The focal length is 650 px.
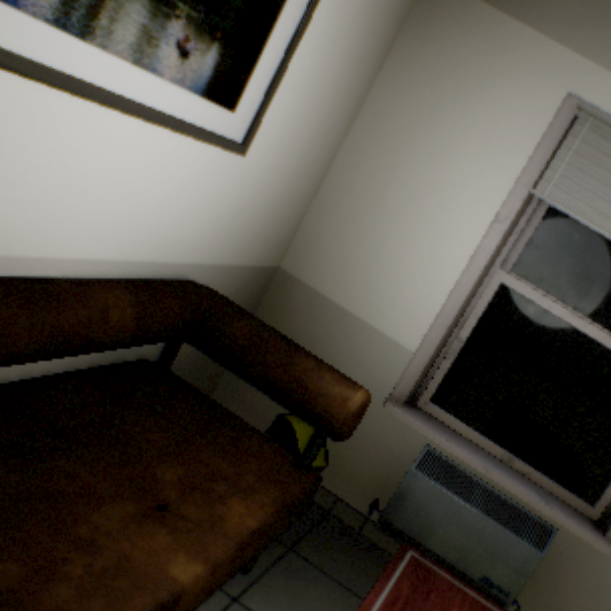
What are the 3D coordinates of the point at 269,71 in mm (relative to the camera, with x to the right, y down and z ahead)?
(-101, -843, 2520)

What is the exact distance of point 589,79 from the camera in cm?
286

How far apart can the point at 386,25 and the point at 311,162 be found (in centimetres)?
71

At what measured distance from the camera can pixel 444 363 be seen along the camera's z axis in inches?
130

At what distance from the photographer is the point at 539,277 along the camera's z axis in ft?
10.3

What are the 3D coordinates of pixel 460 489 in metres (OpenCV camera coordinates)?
(0.79, 0.93, 3.09)

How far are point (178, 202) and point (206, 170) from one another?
0.16m

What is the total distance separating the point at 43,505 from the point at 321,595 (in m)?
1.44

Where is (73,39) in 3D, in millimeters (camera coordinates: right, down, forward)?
(-538, -641, 1801)

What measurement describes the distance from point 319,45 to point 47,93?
1.23 metres

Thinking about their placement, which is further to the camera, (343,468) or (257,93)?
(343,468)

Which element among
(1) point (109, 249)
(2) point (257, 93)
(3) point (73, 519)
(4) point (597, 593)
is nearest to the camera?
(3) point (73, 519)

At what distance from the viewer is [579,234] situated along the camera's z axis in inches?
120

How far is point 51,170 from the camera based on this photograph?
198 centimetres

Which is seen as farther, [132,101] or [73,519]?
[132,101]

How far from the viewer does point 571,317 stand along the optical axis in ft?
9.91

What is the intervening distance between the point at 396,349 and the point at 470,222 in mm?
744

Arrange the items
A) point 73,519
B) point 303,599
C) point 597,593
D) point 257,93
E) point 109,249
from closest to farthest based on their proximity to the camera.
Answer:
point 73,519, point 109,249, point 257,93, point 303,599, point 597,593

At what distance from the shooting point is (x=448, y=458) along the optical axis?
3187 millimetres

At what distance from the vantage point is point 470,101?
3.09m

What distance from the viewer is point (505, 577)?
9.76 ft

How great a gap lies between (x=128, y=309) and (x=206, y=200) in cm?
58

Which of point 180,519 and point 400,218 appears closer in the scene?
point 180,519
